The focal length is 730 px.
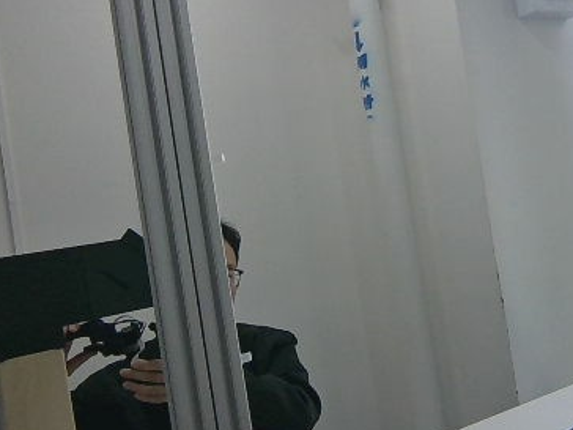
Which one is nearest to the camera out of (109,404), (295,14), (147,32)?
(147,32)

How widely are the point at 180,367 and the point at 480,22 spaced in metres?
2.158

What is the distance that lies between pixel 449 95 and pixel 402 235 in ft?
1.838

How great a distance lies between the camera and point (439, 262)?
8.677ft

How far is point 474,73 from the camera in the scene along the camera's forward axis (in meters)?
2.455

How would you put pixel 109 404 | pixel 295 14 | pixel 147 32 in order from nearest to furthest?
pixel 147 32
pixel 109 404
pixel 295 14

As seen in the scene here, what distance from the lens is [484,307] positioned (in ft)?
8.249

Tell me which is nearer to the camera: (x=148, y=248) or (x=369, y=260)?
(x=148, y=248)

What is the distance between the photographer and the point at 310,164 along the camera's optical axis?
9.442ft

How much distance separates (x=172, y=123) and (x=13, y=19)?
82.00 inches

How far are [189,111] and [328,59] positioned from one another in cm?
237.9

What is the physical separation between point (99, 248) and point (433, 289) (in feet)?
5.634

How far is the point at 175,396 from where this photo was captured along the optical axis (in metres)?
0.631

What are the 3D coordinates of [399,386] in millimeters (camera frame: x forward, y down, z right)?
(2840, 667, 438)

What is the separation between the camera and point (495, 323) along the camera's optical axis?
8.154ft

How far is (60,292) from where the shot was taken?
3.881ft

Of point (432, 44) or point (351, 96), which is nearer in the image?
point (432, 44)

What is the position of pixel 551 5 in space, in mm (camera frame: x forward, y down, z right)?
(2603, -776, 979)

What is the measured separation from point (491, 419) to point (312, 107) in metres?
1.575

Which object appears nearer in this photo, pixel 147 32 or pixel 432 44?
pixel 147 32

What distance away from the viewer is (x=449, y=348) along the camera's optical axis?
267.2cm

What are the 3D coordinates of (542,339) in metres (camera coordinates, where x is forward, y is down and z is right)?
(2.544, 0.445, 0.909)

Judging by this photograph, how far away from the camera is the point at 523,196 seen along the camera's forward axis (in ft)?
8.336
